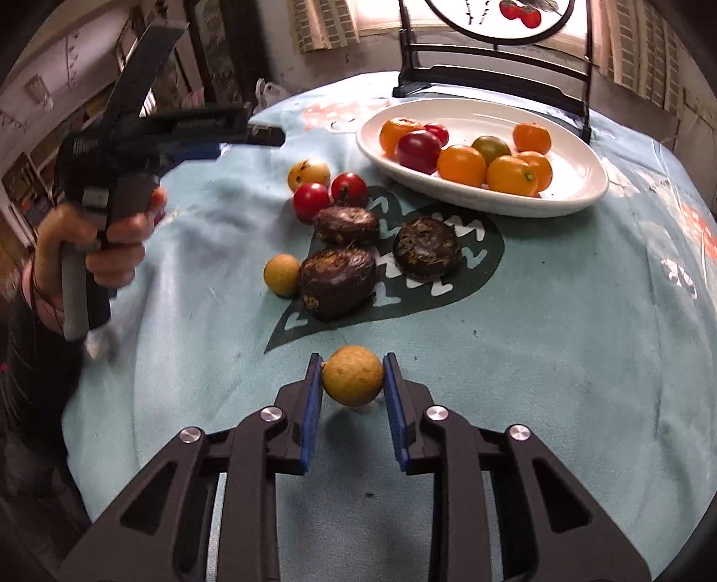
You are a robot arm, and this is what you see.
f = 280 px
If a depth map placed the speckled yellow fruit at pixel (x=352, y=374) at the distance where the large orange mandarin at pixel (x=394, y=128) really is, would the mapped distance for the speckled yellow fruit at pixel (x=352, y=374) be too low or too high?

too high

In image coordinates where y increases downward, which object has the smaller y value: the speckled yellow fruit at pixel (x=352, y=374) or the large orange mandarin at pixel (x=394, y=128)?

the large orange mandarin

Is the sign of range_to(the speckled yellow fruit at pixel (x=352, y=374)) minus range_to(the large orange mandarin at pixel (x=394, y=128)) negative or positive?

negative

